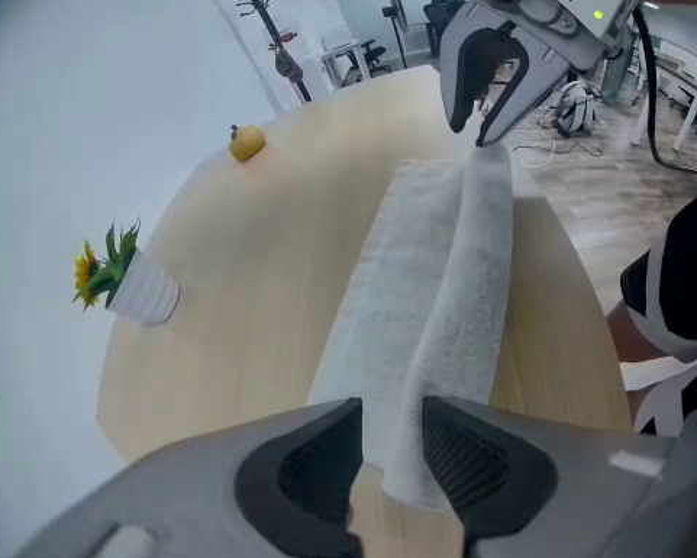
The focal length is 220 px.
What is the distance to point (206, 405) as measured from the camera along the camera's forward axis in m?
0.207

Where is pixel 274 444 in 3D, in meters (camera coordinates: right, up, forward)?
(-0.028, -0.057, 0.064)

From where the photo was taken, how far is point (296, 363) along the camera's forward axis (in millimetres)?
183

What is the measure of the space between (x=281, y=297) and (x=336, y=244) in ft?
0.263

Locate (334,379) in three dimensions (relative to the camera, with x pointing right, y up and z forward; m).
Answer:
(-0.013, -0.077, 0.160)

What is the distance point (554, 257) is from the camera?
13.0 cm

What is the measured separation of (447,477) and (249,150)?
68.6cm

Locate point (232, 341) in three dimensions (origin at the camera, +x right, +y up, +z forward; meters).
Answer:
(-0.131, -0.068, 0.231)

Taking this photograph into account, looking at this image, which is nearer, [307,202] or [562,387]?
[562,387]

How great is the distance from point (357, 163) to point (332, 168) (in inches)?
1.61

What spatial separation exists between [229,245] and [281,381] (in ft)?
0.810

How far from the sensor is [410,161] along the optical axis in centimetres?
25.3

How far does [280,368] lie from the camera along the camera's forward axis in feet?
0.614

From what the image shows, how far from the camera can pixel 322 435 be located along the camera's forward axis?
0.075m

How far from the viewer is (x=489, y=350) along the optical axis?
0.372 feet

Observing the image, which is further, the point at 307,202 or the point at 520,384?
the point at 307,202

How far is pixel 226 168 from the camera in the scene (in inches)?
22.98

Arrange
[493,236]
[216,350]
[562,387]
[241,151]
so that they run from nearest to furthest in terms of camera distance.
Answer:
[562,387]
[493,236]
[216,350]
[241,151]

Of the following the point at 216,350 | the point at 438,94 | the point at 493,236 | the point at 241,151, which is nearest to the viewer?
the point at 493,236

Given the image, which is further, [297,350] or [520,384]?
[297,350]

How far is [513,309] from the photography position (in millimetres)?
129

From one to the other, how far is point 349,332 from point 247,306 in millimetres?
139

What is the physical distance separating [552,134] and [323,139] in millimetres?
1994
